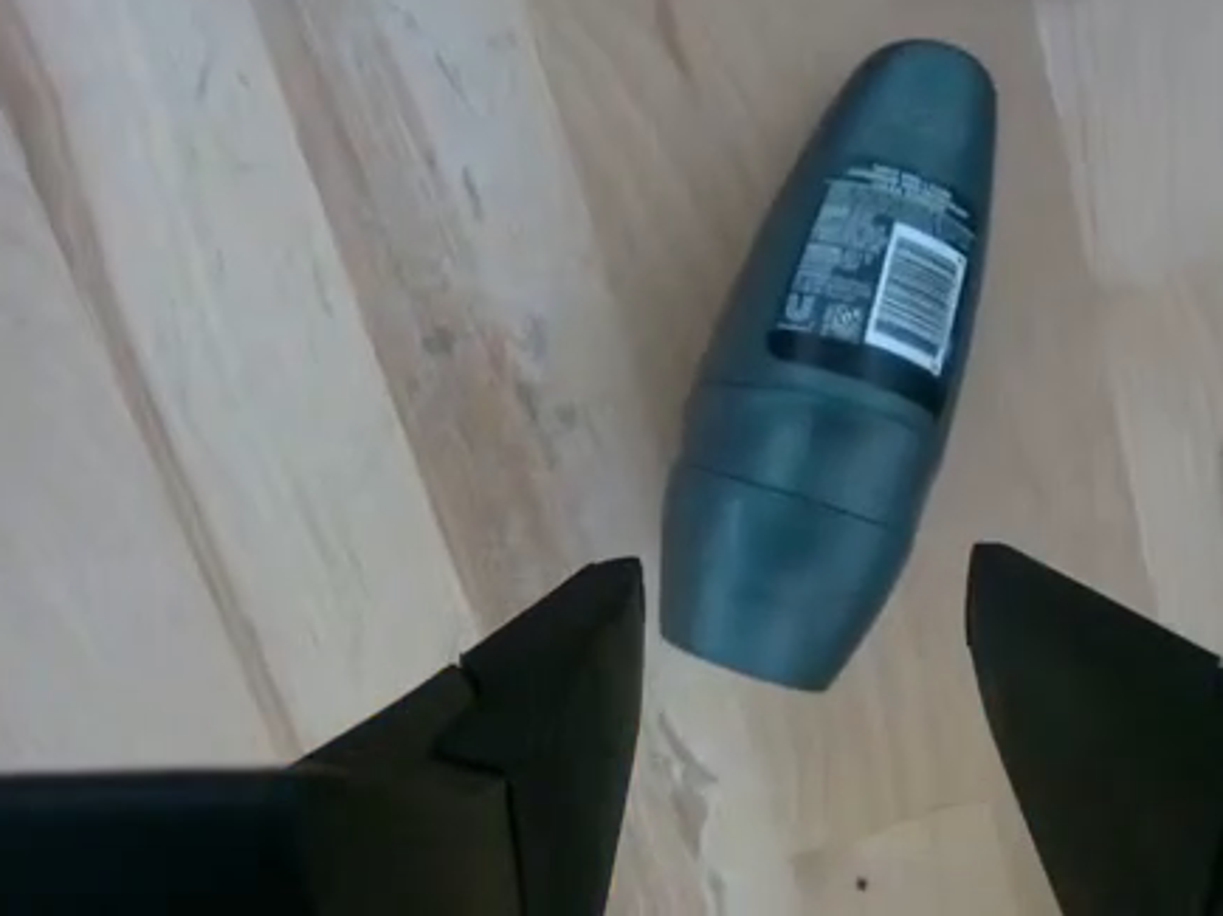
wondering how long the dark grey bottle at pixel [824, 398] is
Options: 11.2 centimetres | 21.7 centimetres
11.2 centimetres
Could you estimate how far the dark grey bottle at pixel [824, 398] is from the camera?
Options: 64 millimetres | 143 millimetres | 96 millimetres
143 millimetres
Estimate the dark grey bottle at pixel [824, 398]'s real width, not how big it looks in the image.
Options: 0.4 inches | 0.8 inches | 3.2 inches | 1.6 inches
1.6 inches
